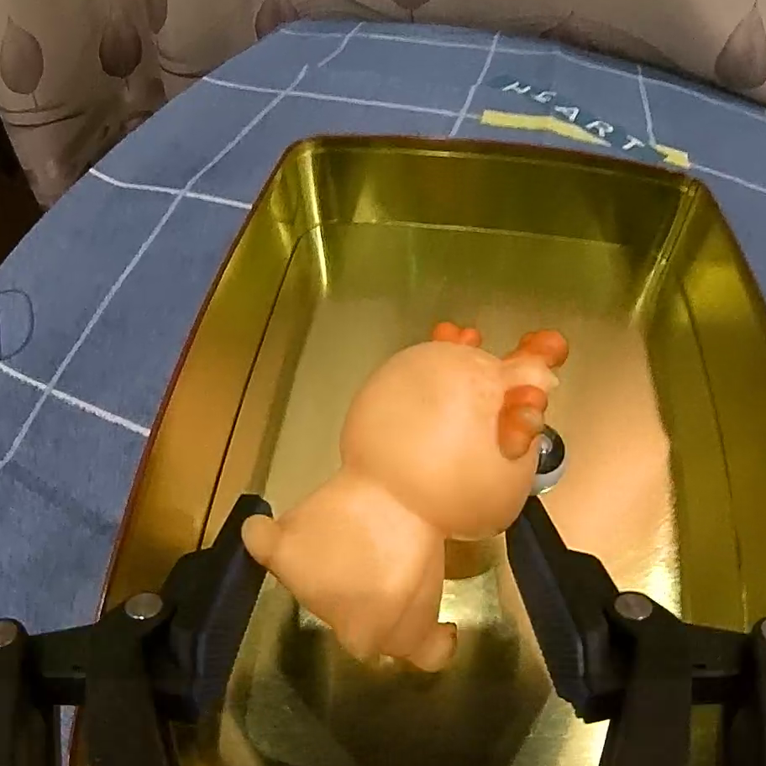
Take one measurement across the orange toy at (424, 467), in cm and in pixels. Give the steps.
Real span ~ 4.1 cm
Opposite edges: (351, 404), (500, 532)
Span in pixels = sqrt((500 - 351)**2 + (532 - 404)**2) = 196 px
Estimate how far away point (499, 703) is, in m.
0.119
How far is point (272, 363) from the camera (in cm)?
18.6
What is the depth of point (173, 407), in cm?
12.6
